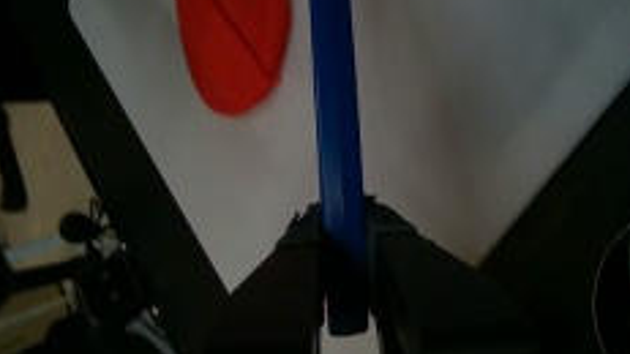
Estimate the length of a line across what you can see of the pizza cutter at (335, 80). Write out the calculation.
Physical size ≈ 1.2 cm
Opposite edges: (314, 82), (355, 80)
Size in the image = √((355 - 314)² + (82 - 80)²) = 41 px
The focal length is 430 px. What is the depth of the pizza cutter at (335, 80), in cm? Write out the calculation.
Distance from the camera = focal length × physical size / size in the image = 430 × 1.2 / 41 = 12.6 cm
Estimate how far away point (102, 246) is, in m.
0.42
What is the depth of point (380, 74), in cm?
21.4
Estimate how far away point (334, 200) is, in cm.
12.1
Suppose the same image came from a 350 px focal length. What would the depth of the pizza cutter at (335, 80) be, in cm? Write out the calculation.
Distance from the camera = focal length × physical size / size in the image = 350 × 1.2 / 41 = 10.2 cm
